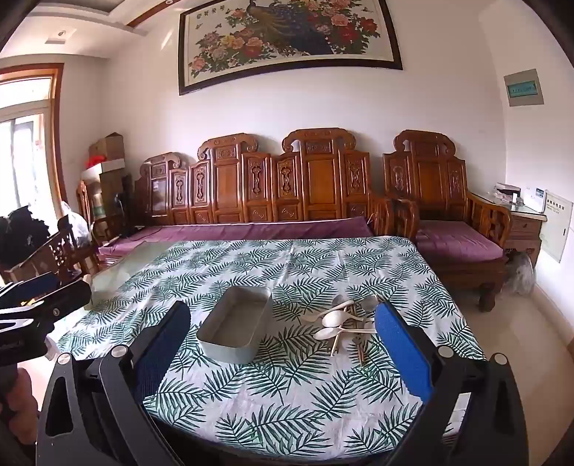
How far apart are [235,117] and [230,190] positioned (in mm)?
586

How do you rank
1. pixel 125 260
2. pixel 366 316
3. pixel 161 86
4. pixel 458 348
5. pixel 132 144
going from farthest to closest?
pixel 132 144
pixel 161 86
pixel 125 260
pixel 366 316
pixel 458 348

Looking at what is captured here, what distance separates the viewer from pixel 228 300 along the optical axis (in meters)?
0.554

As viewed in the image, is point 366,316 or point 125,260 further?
point 125,260

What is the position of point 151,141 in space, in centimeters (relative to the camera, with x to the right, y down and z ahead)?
(-127.1, -87.3, 174.1)

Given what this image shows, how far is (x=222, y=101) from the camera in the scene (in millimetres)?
1539

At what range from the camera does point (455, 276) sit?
91.1 centimetres

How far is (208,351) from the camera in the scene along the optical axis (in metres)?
0.392

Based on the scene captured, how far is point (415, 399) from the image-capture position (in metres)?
0.261

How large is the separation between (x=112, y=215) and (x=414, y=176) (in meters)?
2.488

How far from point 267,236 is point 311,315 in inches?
33.85

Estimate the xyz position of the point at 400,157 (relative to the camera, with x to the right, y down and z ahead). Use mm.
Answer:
(799, -538, 1399)

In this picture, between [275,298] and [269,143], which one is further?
[269,143]

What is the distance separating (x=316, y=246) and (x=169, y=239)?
1.100 metres

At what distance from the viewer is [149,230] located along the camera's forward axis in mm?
1707

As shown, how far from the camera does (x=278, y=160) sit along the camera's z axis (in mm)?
1575

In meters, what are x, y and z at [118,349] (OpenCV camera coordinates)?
(-0.063, 0.043, 0.059)

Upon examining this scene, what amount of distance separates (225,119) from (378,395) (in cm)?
186.1

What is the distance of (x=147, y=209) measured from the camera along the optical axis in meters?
1.857

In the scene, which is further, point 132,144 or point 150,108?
point 132,144

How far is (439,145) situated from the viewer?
51.45 inches

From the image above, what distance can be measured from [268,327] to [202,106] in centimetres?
178.9

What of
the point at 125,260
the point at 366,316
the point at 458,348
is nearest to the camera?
the point at 458,348
